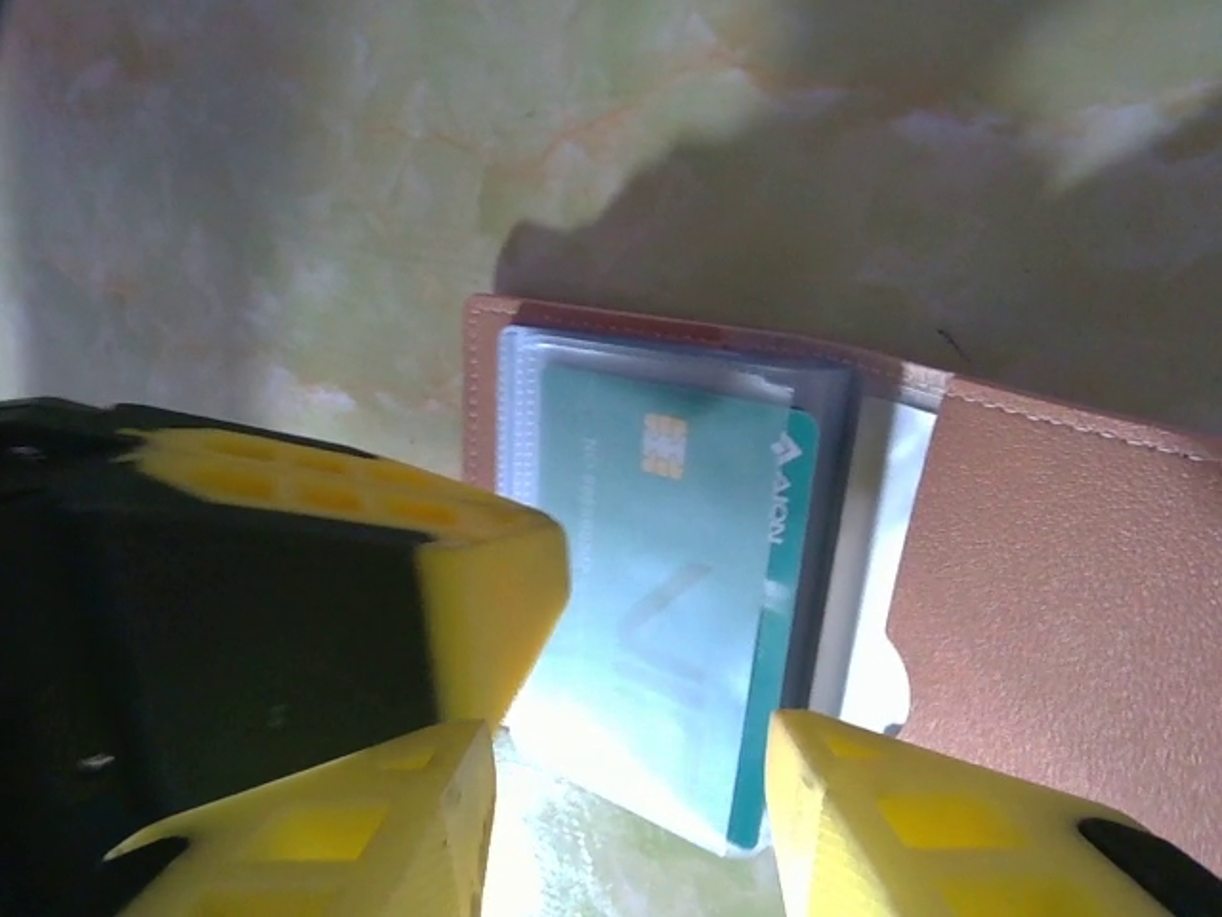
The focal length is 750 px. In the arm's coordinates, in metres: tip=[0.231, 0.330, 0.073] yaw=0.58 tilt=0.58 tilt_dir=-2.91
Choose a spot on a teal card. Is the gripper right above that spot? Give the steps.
Teal card: at (669, 593)
Spot straight below the gripper: (763, 613)
Gap right in the picture ≈ -0.019 m
Gap up in the picture ≈ 0.000 m
Picture right, in the arm's axes = (cos(yaw), sin(yaw)) = (cos(0.58), sin(0.58)) = (0.836, 0.548)
Picture up, in the arm's axes = (-sin(yaw), cos(yaw)) = (-0.548, 0.836)
Move = gap right · picture right + gap up · picture up = -0.019 · (0.836, 0.548) + 0.000 · (-0.548, 0.836) = (-0.016, -0.010) m
Target = tip + move = (0.231, 0.330) + (-0.016, -0.010) = (0.215, 0.320) m
Distance to move = √((-0.016)² + (-0.010)²) = 0.019 m
Lined up (within 0.02 m)? 0.019 < 0.02, so yes
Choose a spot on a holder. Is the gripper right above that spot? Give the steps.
Holder: at (1070, 574)
Spot straight below the gripper: (763, 613)
Gap right in the picture ≈ 0.045 m
Gap up in the picture ≈ 0.011 m
Picture right, in the arm's axes = (cos(yaw), sin(yaw)) = (cos(0.58), sin(0.58)) = (0.836, 0.548)
Picture up, in the arm's axes = (-sin(yaw), cos(yaw)) = (-0.548, 0.836)
Move = gap right · picture right + gap up · picture up = 0.045 · (0.836, 0.548) + 0.011 · (-0.548, 0.836) = (0.032, 0.034) m
Target = tip + move = (0.231, 0.330) + (0.032, 0.034) = (0.263, 0.364) m
Distance to move = √(0.032² + 0.034²) = 0.047 m
Lined up (within 0.02 m)? 0.047 ≥ 0.02, so no
